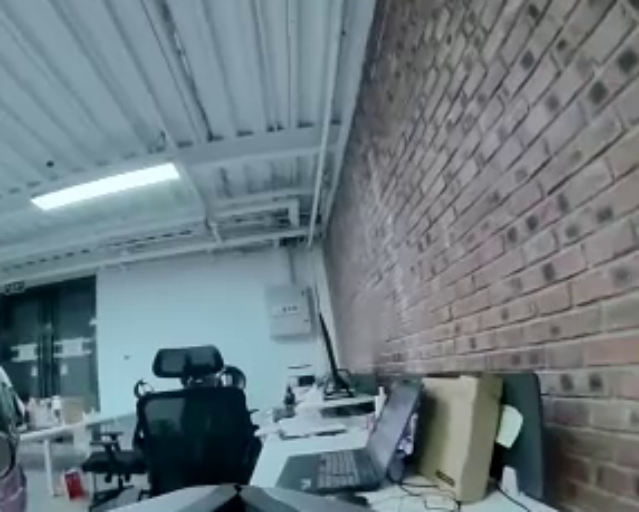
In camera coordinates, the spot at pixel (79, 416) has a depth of 2.1 m.
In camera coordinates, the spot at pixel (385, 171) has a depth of 1.6 m.
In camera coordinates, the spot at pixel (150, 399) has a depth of 1.3 m.
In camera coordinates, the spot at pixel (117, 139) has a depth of 2.1 m.
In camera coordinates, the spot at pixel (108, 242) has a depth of 3.2 m.
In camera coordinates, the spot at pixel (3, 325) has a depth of 3.0 m.
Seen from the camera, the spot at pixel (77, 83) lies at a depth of 1.6 m.
